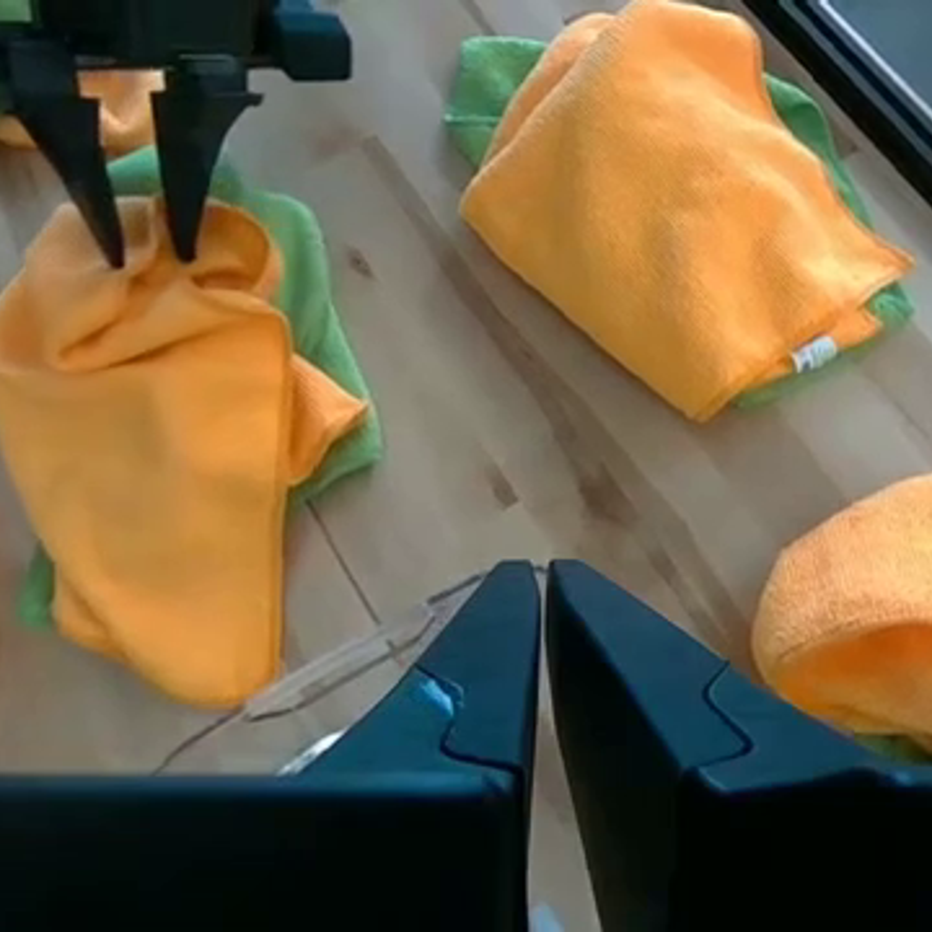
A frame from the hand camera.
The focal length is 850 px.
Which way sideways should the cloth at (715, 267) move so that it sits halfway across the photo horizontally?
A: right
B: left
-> B
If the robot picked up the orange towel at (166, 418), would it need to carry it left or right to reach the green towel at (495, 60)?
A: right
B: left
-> A
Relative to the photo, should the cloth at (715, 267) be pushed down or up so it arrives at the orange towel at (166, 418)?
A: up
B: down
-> B
